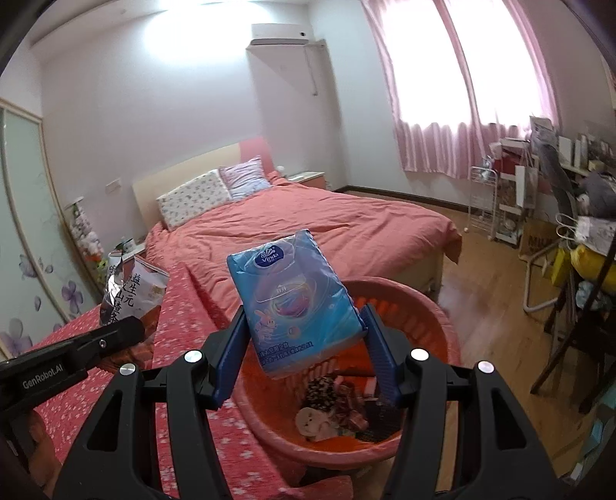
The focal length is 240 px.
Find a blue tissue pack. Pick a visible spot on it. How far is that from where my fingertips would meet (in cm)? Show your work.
Where the fingertips would meet: at (310, 316), depth ≈ 12.9 cm
Blue tissue pack: at (302, 315), depth ≈ 10.2 cm
Forward = object depth - fingertip depth = 10.2 - 12.9 = -2.7 cm
Right of the fingertips ≈ -0.3 cm
Down from the fingertips ≈ -0.9 cm
Distance = √(forward² + right² + down²) = √((-2.7)² + (-0.3)² + (-0.9)²) = 2.9 cm
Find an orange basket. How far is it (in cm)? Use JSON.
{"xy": [268, 403], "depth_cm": 25.2}
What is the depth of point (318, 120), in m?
2.672
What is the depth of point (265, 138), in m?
2.385
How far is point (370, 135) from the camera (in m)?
2.514
